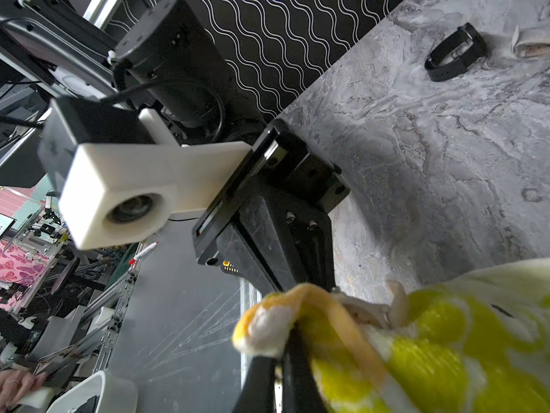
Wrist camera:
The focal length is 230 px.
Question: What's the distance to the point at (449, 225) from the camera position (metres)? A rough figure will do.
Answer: roughly 0.22 metres

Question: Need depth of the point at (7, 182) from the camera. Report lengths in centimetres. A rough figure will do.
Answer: roughly 71 centimetres

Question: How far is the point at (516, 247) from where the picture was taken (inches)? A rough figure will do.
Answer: roughly 7 inches

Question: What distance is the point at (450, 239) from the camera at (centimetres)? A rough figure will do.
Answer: roughly 21 centimetres

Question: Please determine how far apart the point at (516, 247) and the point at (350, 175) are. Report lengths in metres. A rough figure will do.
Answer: roughly 0.19 metres

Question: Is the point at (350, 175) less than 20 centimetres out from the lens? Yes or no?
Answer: no

